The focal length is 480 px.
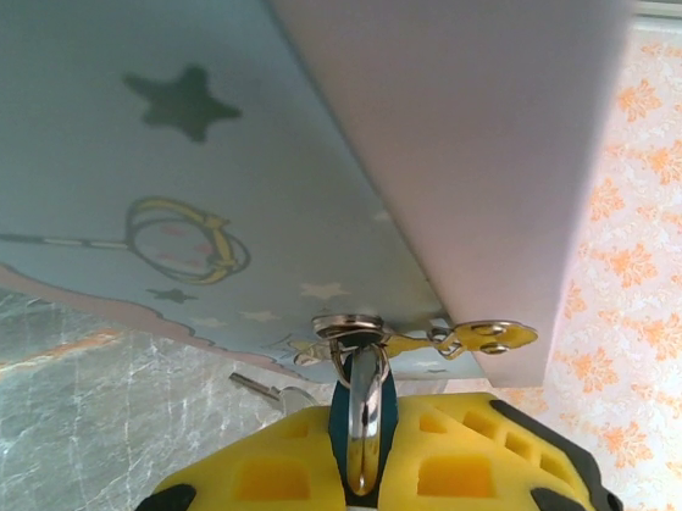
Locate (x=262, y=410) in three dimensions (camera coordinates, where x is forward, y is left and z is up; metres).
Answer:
(0.252, 0.041, -0.081)

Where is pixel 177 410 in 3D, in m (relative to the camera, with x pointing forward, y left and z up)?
(0.195, 0.066, -0.063)

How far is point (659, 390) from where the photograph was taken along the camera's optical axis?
1.817 ft

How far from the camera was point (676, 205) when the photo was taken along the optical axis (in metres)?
0.582

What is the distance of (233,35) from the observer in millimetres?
31

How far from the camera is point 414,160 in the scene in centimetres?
4.2

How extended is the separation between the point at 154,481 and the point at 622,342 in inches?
22.47

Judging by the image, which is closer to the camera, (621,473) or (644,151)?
(621,473)

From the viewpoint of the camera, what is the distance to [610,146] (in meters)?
0.629

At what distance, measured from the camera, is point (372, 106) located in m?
0.037

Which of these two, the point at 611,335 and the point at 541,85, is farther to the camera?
the point at 611,335

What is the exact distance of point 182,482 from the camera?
0.065 meters

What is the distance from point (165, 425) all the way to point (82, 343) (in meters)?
0.061

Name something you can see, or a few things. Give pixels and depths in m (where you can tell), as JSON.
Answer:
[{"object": "tin", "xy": [153, 204]}, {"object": "small teal padlock", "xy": [334, 422], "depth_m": 0.076}]

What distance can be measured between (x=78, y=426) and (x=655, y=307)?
62.6 centimetres

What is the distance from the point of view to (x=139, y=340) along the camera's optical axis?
16.7 centimetres

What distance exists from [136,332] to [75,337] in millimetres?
21

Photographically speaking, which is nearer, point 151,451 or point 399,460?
point 399,460
